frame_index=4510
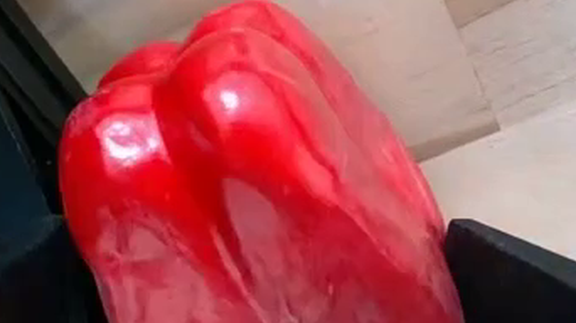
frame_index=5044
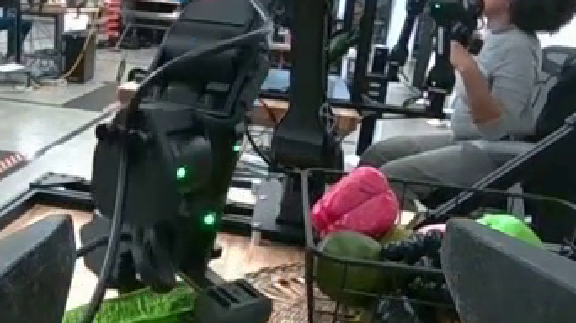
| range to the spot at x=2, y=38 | 5279 millimetres |
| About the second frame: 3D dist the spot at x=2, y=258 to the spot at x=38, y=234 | 11 millimetres |
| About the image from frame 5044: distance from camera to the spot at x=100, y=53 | 5550 millimetres |
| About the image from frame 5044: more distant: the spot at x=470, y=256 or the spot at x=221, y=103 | The spot at x=221, y=103 |
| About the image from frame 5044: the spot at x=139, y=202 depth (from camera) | 366 millimetres |
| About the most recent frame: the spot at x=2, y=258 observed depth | 77 millimetres |
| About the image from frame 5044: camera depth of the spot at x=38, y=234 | 88 millimetres |
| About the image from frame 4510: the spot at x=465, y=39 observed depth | 126 millimetres |
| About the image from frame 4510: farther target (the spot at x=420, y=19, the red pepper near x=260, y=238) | The spot at x=420, y=19 |
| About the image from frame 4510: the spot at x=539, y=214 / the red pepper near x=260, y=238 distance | 96 millimetres |
